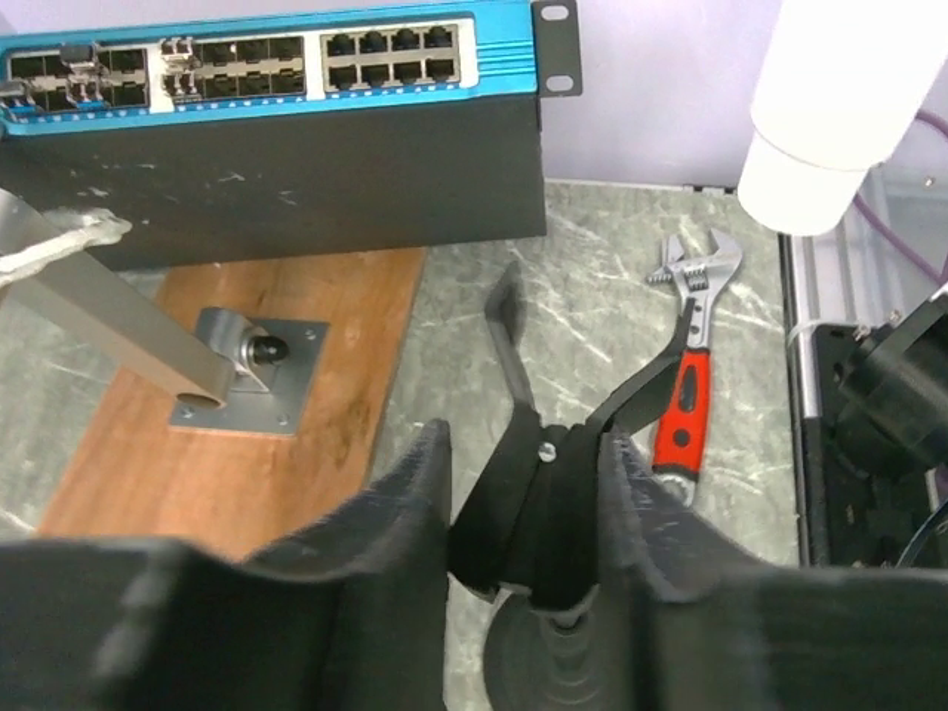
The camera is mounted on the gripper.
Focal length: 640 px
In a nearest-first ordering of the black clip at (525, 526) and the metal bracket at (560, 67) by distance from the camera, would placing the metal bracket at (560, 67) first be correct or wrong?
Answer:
Wrong
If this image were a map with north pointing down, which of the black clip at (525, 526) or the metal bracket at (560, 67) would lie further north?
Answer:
The black clip
